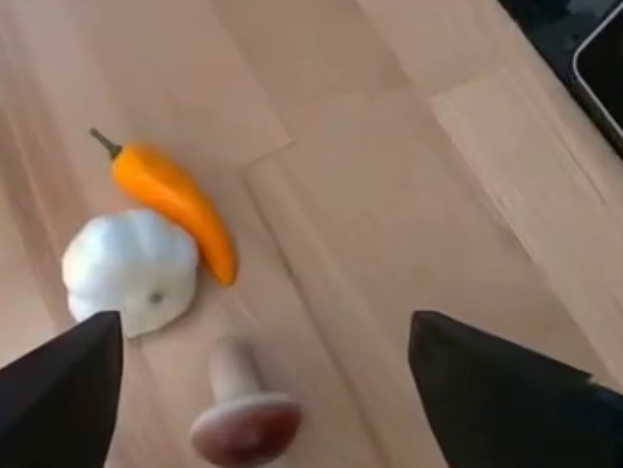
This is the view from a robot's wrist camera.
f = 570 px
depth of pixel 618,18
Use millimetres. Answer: About 178 mm.
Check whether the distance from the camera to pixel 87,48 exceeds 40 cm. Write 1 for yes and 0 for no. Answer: 0
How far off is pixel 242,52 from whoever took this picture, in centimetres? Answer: Pixel 242,52 sits about 20.2 cm away.
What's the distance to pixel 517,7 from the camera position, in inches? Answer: Looks like 8.5 in.
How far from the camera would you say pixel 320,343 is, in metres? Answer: Roughly 0.171 m from the viewpoint.
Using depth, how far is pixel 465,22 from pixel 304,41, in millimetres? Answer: 57 mm or so.
